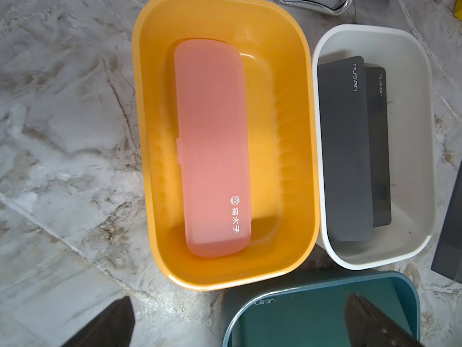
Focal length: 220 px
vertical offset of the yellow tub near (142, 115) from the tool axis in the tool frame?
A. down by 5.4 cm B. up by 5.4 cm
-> B
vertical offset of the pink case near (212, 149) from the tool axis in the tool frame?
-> up by 1.2 cm
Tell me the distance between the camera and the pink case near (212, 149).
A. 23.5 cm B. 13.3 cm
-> A
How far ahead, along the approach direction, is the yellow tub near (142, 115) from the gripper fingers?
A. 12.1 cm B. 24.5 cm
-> A
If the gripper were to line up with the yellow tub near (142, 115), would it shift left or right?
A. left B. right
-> A
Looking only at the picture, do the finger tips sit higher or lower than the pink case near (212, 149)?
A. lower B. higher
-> A
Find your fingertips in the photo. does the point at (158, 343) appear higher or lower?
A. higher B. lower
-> B
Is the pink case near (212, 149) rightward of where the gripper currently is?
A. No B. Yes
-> A
